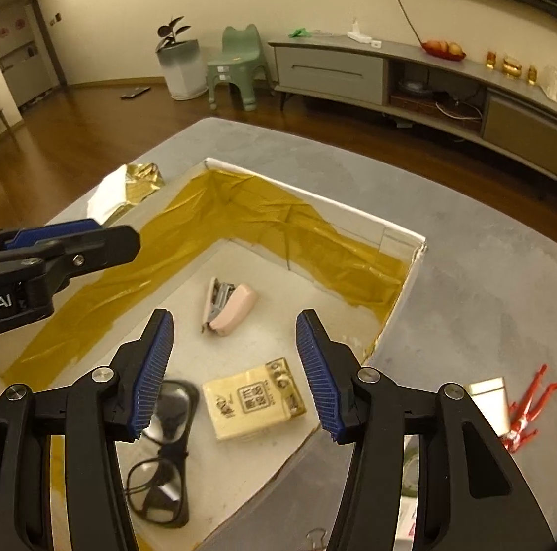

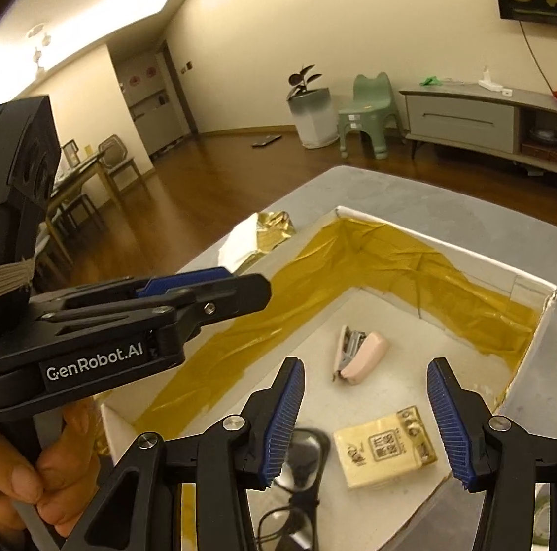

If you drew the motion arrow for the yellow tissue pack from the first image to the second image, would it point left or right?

right

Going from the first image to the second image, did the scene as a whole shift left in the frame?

no

